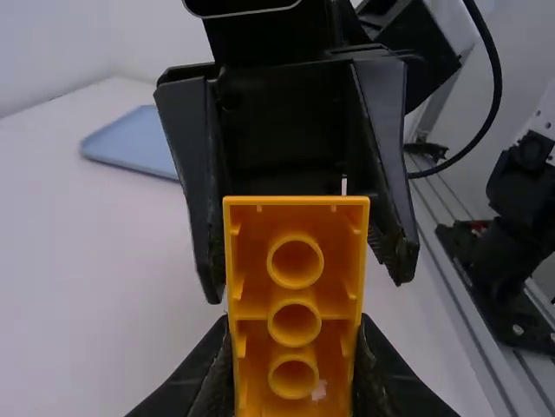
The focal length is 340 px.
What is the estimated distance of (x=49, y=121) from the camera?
0.54m

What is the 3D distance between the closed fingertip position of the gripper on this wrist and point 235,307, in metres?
0.02

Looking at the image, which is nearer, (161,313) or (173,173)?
(161,313)

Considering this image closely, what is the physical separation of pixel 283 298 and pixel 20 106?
0.70 meters

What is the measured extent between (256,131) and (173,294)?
232 mm

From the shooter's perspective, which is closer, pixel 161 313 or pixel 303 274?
pixel 303 274

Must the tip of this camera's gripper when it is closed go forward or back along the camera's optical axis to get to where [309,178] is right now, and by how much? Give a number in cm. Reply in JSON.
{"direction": "forward", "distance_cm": 6.3}

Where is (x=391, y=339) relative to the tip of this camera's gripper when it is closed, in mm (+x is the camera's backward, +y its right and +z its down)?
(-254, 110, 97)

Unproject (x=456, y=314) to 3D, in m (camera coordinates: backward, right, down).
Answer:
(-0.393, 0.201, 0.119)

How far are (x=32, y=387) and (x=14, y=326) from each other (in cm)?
5.6

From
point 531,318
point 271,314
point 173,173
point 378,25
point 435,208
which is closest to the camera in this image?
point 271,314

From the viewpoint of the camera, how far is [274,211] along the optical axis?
3.08 inches

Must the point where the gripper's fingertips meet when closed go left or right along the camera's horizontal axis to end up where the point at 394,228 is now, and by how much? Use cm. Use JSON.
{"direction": "right", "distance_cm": 2.9}

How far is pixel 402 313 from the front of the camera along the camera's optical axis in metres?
0.39

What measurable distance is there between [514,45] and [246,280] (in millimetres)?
852

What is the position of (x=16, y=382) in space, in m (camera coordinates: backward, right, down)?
(-0.227, -0.181, 0.115)

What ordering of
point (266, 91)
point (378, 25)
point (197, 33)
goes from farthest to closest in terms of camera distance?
1. point (197, 33)
2. point (378, 25)
3. point (266, 91)

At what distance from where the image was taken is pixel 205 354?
7.0 cm

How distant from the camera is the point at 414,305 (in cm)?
40.3

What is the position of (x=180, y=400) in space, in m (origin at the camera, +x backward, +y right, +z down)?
(-0.055, -0.017, 0.031)

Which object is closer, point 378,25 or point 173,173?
point 378,25

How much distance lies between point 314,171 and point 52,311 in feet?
0.84

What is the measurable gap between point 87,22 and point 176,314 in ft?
2.27

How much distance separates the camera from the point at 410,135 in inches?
33.20

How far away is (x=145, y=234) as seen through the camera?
382 mm

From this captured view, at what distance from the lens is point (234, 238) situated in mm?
79

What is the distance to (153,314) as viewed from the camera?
300 millimetres
